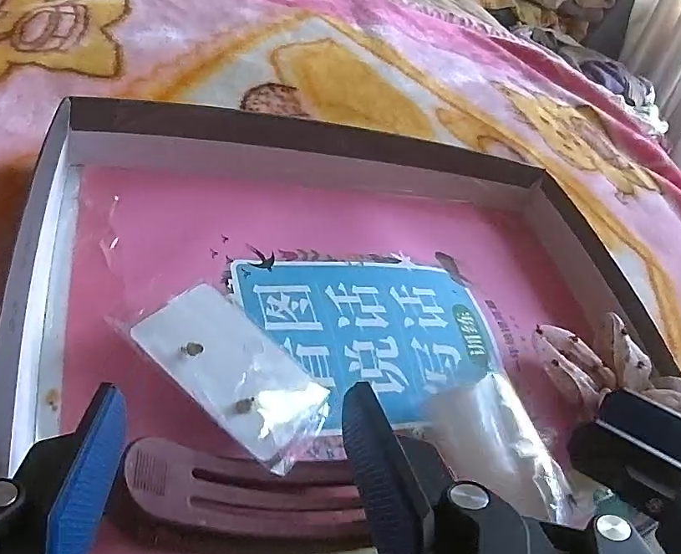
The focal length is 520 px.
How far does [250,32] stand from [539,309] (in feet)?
1.03

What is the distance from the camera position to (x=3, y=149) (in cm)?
21.2

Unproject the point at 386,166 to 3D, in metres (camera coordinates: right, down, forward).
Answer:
(0.027, -0.062, 0.289)

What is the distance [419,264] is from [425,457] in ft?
0.57

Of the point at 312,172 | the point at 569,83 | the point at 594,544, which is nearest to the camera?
the point at 594,544

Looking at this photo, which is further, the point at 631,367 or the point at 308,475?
the point at 631,367

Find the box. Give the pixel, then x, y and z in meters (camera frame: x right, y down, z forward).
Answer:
[541,201], at (0.140, -0.050, 0.335)

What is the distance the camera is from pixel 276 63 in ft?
1.21

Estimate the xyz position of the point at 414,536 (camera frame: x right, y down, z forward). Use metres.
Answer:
(0.014, 0.041, 0.075)

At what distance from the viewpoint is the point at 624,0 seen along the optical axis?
57.73 inches

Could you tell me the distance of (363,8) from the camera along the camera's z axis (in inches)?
21.93

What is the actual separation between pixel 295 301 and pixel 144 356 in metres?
0.07

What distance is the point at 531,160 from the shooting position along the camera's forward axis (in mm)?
416

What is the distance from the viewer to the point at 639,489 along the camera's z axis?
0.424ft

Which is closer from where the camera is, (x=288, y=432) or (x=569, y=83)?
(x=288, y=432)

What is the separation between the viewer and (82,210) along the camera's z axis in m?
0.21

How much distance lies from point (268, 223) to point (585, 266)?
7.88 inches

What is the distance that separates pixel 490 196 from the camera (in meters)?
0.33
